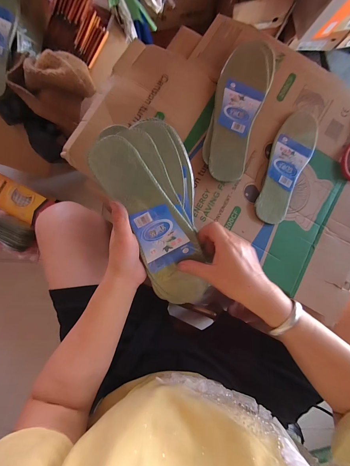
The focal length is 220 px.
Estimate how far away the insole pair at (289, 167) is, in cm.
40.7
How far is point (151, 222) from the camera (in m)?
0.314
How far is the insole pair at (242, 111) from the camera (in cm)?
39.8
